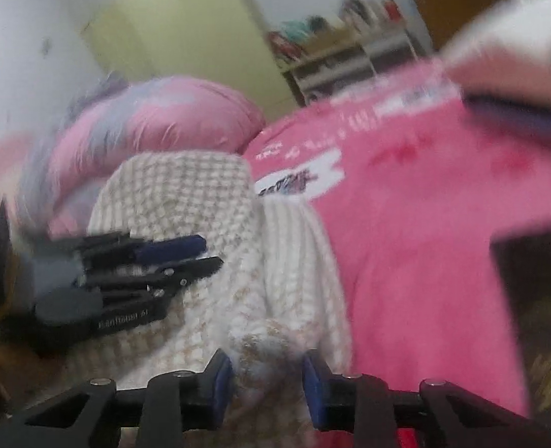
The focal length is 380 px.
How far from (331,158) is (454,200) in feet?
1.09

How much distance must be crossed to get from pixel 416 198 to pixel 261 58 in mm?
2086

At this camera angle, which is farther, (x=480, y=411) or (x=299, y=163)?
(x=299, y=163)

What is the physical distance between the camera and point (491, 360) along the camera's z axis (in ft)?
0.55

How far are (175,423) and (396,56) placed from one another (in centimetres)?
240.6

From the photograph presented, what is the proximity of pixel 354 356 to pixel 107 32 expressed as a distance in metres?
2.74

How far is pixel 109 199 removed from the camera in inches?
13.90

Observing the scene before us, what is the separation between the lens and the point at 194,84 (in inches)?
45.89

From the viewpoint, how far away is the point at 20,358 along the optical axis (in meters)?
0.21

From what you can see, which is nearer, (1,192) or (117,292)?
(117,292)

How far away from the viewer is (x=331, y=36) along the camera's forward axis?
2.12 metres

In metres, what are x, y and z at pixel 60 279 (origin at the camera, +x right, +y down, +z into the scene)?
(-0.152, 0.036, 0.236)

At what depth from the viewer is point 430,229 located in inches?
12.16

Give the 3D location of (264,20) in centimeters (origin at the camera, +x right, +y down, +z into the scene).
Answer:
(-6.8, -142.7, 237.7)

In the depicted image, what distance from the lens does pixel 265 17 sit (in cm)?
238.0

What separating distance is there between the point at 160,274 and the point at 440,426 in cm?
22.7

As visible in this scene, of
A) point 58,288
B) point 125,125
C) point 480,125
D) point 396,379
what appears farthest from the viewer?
point 125,125

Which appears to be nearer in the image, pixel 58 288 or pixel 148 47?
pixel 58 288

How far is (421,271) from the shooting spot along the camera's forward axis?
0.866 ft

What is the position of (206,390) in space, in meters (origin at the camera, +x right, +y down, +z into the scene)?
(-0.018, 0.042, 0.089)

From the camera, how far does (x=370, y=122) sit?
757 mm

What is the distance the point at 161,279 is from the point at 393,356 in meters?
0.16

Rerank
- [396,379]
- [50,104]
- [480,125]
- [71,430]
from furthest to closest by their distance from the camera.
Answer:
1. [50,104]
2. [480,125]
3. [396,379]
4. [71,430]
